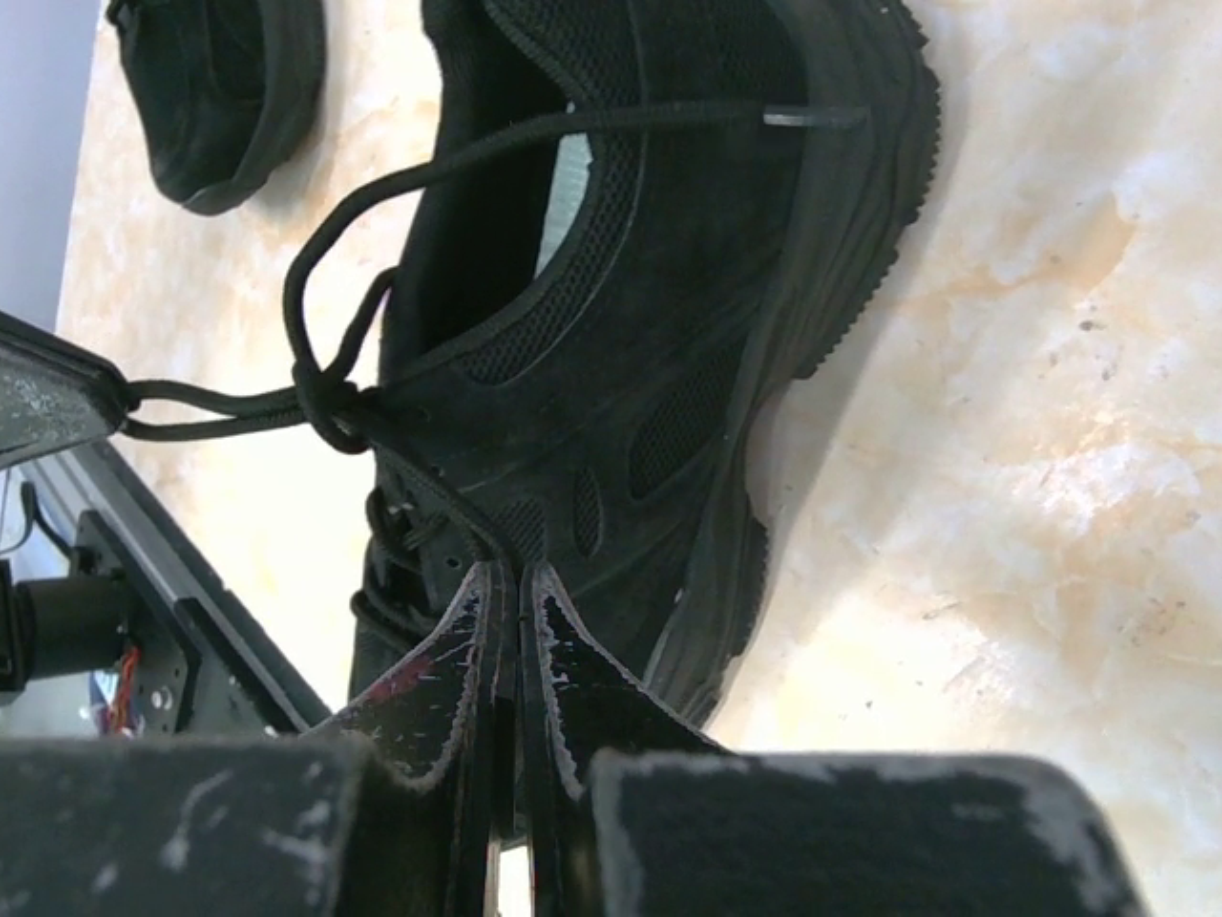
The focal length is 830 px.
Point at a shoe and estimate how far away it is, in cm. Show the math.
Position in the image: (220, 56)
Edge pixels: (136, 107), (316, 107)
Size in the image = 316 − 136 = 180 px
True size ≈ 8.0 cm
Depth = focal length × true size ÷ size in the image = 830 × 8.0 ÷ 180 = 36.9 cm
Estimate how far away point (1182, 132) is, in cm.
16.9
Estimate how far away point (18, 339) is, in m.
0.169
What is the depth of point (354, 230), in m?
0.376
